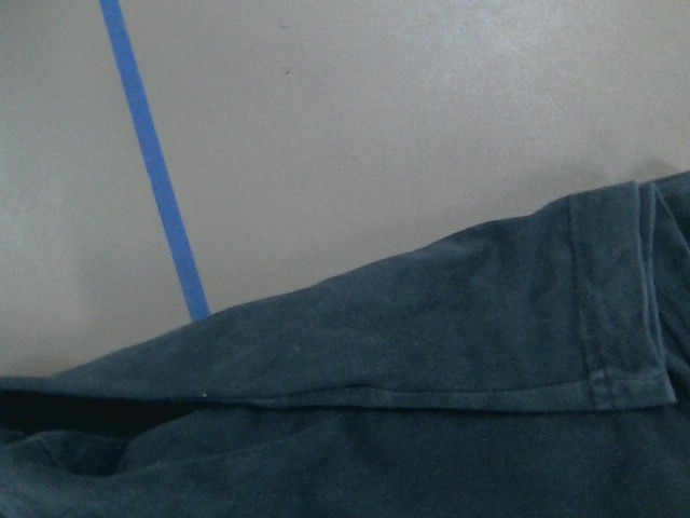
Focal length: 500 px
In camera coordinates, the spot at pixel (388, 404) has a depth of 18.2 cm.
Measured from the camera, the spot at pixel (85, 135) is 24.2 cm away.
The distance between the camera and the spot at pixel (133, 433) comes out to 19.0 cm.
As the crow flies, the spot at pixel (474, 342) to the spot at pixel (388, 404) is 3.9 cm.
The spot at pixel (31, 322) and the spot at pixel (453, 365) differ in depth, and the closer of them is the spot at pixel (453, 365).
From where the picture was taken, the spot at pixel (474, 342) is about 18.4 cm away.
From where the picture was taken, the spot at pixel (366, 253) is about 21.4 cm away.
